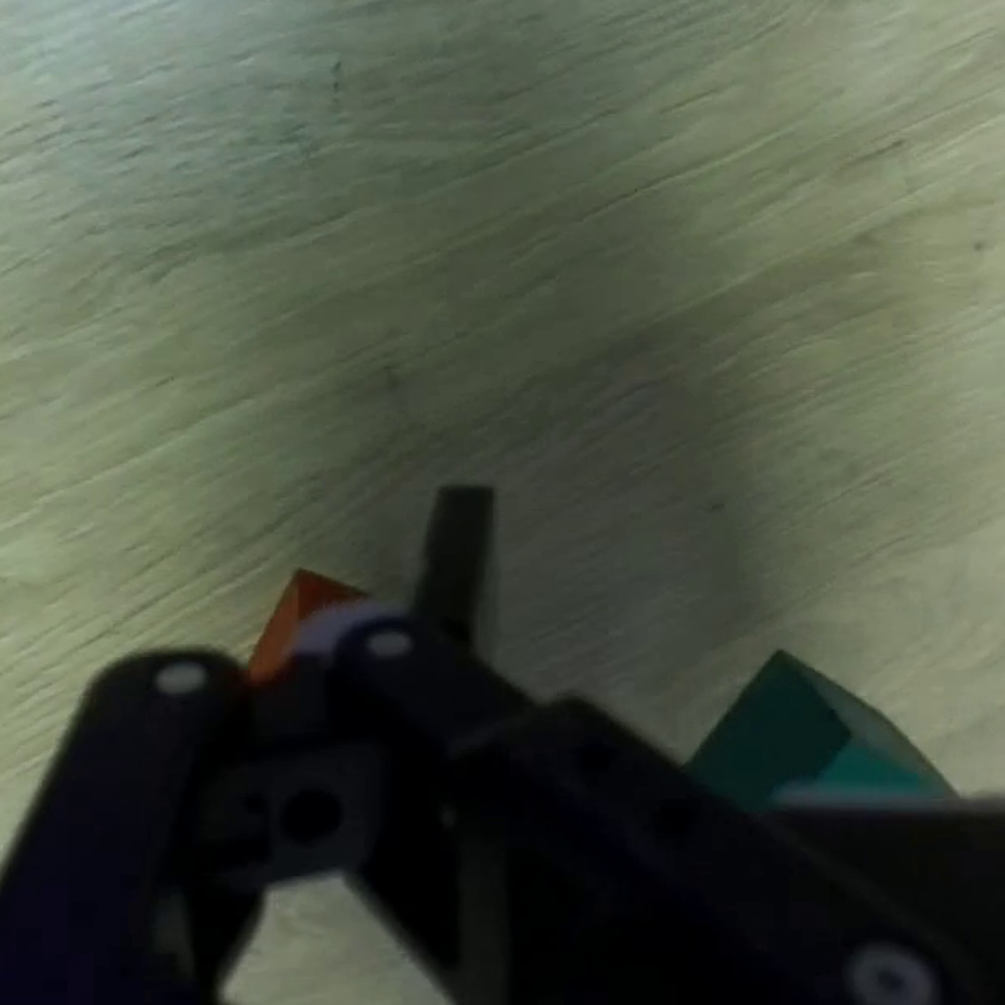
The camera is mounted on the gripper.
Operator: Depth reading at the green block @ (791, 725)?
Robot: about 0.343 meters
